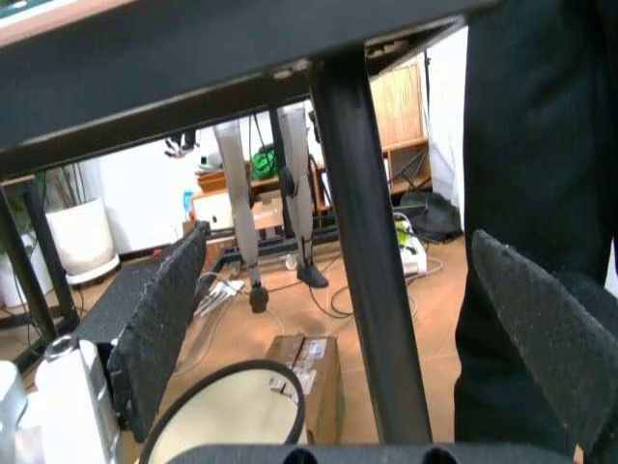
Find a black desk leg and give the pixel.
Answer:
[373, 290]

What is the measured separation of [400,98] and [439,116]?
0.530 meters

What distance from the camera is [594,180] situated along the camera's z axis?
35.9cm

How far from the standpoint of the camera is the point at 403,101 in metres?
2.281

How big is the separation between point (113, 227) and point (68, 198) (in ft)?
1.285

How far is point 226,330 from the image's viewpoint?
1.570m

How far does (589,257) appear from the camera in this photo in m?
0.378

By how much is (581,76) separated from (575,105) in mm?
23

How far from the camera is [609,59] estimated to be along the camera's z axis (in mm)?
335

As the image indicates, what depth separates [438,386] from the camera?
1031 mm

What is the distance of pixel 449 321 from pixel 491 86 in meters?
1.051

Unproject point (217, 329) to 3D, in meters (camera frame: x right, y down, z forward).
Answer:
(-0.433, 0.364, 1.584)

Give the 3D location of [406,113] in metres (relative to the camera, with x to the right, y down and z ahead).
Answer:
(0.758, -0.660, 2.301)

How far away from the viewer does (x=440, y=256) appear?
69.44 inches

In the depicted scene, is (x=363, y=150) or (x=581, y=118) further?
(x=581, y=118)

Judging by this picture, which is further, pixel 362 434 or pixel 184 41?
pixel 362 434

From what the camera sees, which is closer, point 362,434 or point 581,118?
point 581,118

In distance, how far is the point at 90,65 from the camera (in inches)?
7.18
